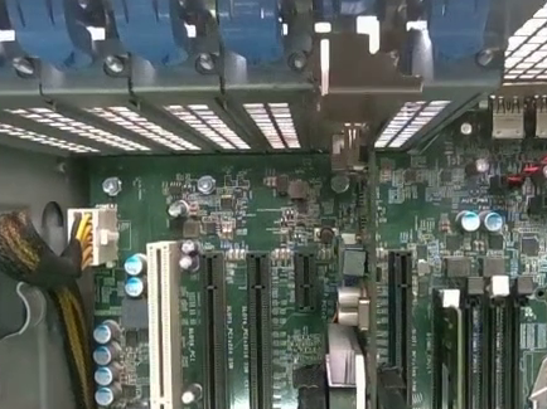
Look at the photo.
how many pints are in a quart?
two pints
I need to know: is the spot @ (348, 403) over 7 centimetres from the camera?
Yes.
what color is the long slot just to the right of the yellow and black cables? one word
white
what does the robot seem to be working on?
it looks like it's working inside an open computer, maybe fitting or removing a part near the expansion slots.
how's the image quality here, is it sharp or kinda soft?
it's a bit soft and grainy, but the main parts are still easy to make out.
